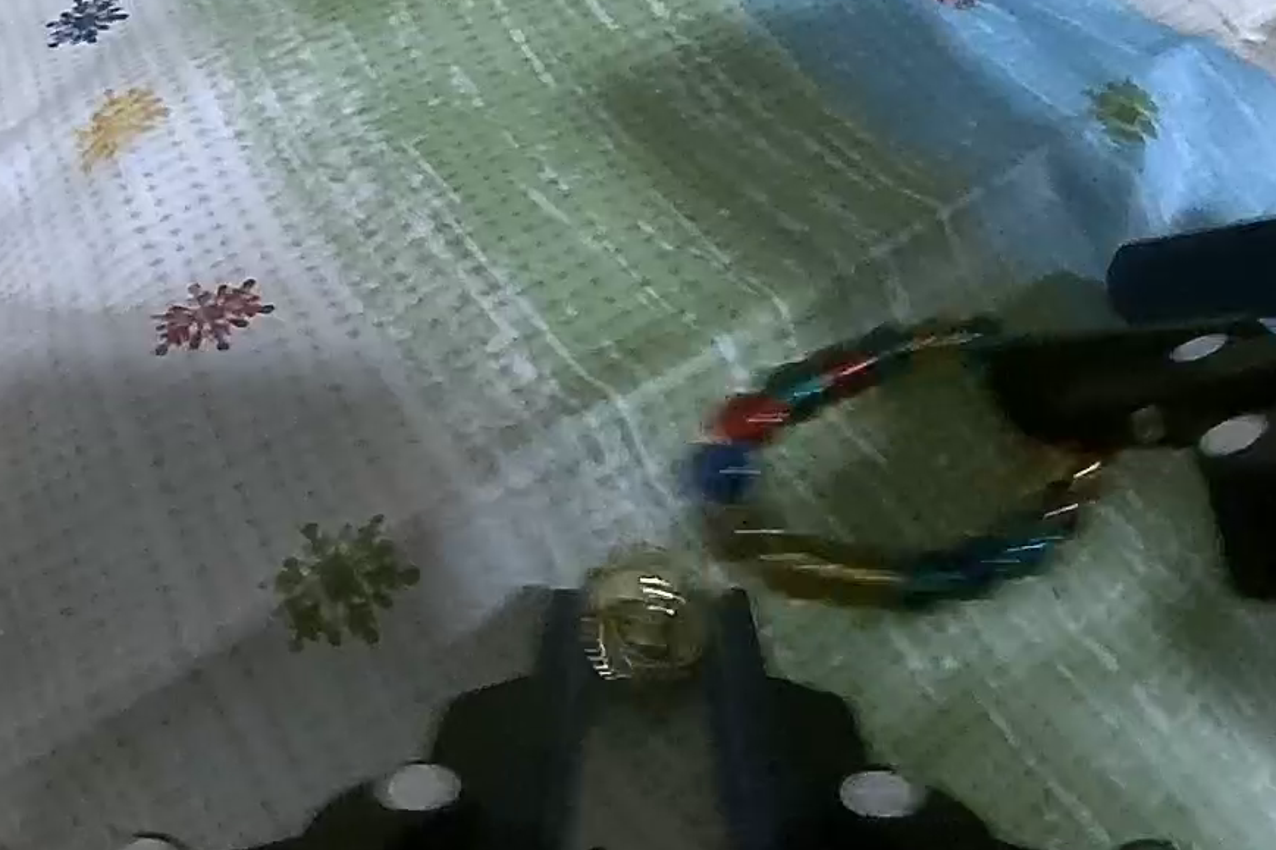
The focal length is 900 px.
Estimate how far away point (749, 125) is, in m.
0.173
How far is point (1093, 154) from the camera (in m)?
0.174
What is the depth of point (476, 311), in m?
0.147
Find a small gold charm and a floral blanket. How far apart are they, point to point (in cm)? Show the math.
Small gold charm: at (643, 604), depth ~ 12.3 cm
Floral blanket: at (81, 292), depth ~ 14.5 cm
Gap across the image ~ 11.7 cm
Depth gap = 14.5 - 12.3 = 2.2 cm
Total distance = sqrt(gap across the image**2 + depth gap**2) = sqrt(11.7**2 + 2.2**2) = 11.9 cm
